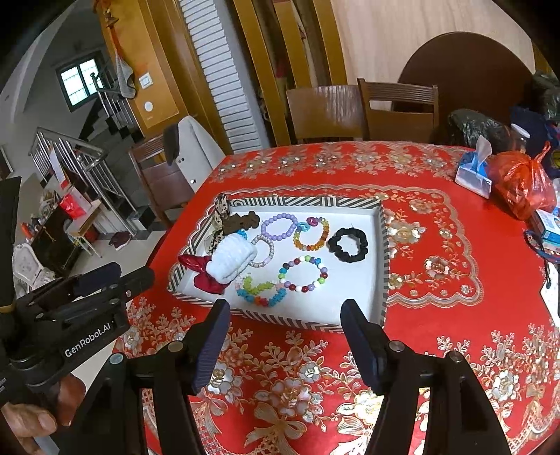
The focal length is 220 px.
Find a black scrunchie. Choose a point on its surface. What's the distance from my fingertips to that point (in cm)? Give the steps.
Where the fingertips would meet: pixel (284, 307), depth ≈ 12.9 cm
Black scrunchie: pixel (345, 231), depth ≈ 34.7 cm
Forward = object depth − fingertip depth = 34.7 − 12.9 = 21.8 cm
Right of the fingertips ≈ 10.3 cm
Down from the fingertips ≈ -6.5 cm
Straight-line distance = √(forward² + right² + down²) = √(21.8² + 10.3² + (-6.5)²) = 25.0 cm
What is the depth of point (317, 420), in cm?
19.0
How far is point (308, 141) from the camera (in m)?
1.007
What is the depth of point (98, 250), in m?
2.038
